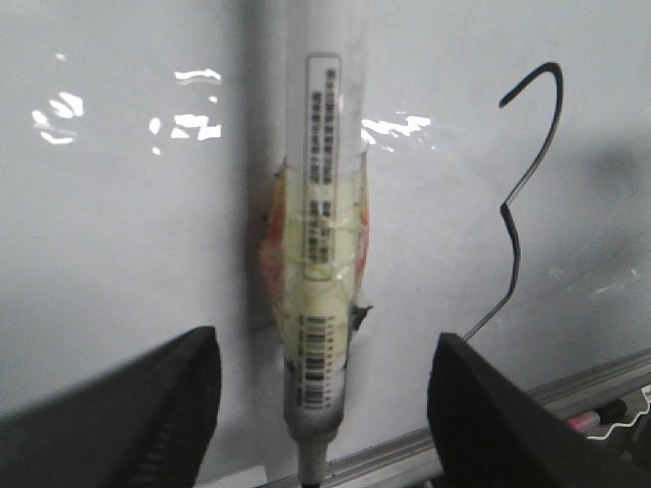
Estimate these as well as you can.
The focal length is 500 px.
[INFO] further back: the spot at pixel column 86, row 436 or the spot at pixel column 513, row 76: the spot at pixel column 513, row 76
[INFO] further back: the spot at pixel column 494, row 126 or the spot at pixel column 80, row 47: the spot at pixel column 494, row 126
[INFO] the spot at pixel column 260, row 107 depth (from camera): 11 centimetres
[INFO] viewer distance to the spot at pixel column 86, row 225: 10 centimetres
[INFO] the spot at pixel column 80, row 47 to the spot at pixel column 86, row 436 dist: 6 centimetres
